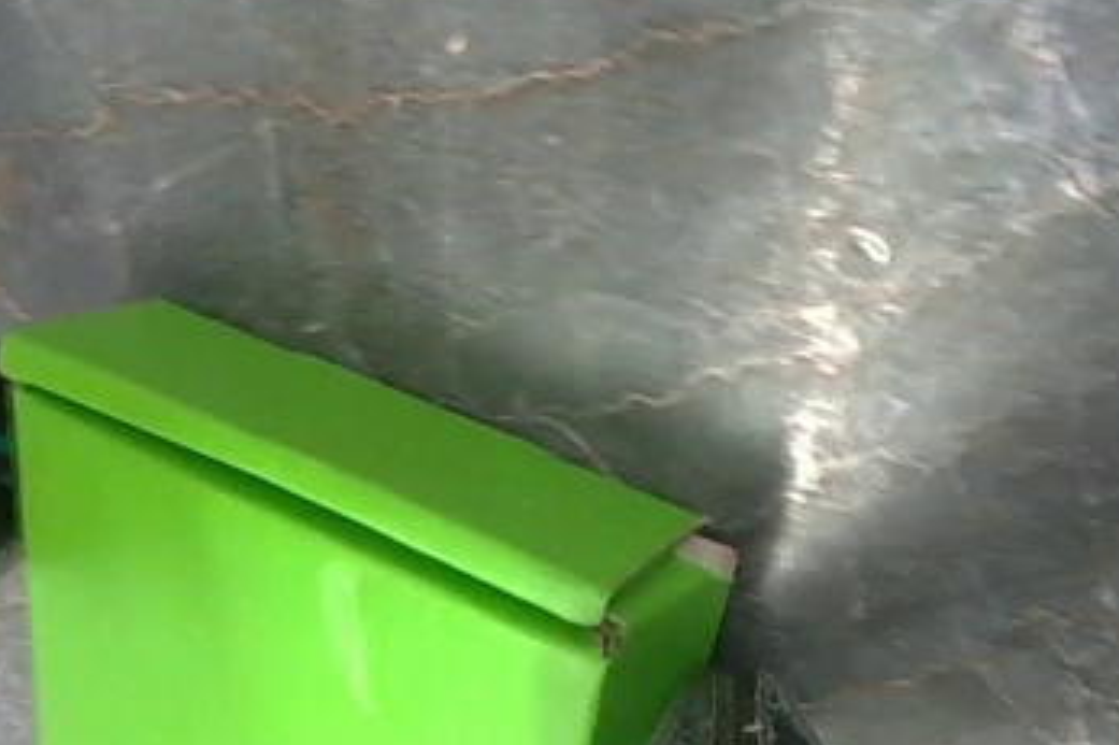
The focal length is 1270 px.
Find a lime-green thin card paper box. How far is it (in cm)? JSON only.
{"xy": [356, 643], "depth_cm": 13.6}
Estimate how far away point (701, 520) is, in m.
0.143
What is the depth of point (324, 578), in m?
0.135
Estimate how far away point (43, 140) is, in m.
0.161
